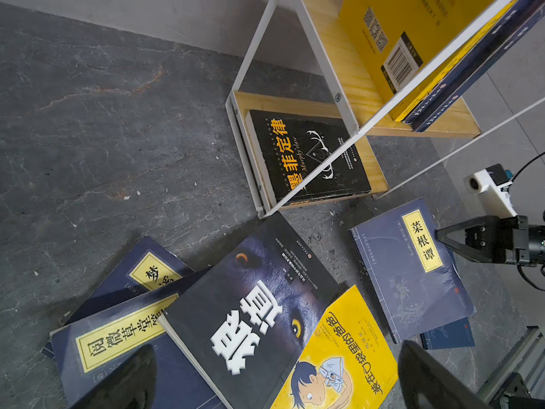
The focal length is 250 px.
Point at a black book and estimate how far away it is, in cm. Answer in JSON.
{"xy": [240, 324], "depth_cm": 28.3}
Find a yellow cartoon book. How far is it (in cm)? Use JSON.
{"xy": [341, 380], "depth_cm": 33.7}
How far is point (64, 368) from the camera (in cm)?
21.0
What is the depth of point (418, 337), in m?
0.458
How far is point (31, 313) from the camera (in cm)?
23.6
